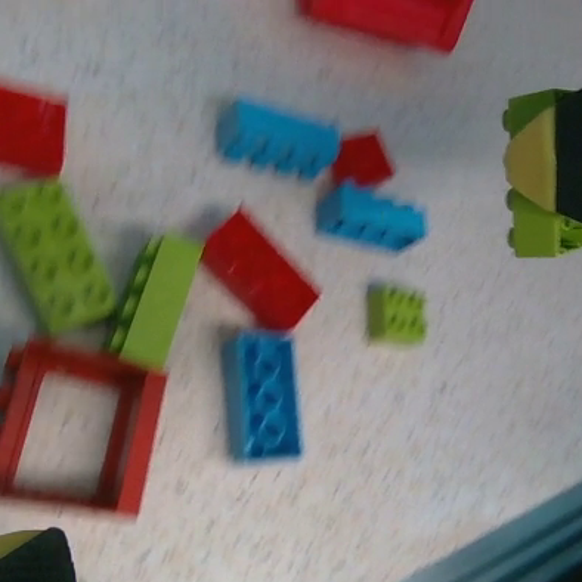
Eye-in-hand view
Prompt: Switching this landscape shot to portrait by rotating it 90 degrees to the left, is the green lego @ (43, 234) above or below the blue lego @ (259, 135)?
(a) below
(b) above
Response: (a)

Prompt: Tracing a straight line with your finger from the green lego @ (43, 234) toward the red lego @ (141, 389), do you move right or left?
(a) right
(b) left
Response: (a)

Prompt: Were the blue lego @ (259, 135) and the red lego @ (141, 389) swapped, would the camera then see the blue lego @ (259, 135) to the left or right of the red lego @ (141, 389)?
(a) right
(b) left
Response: (b)

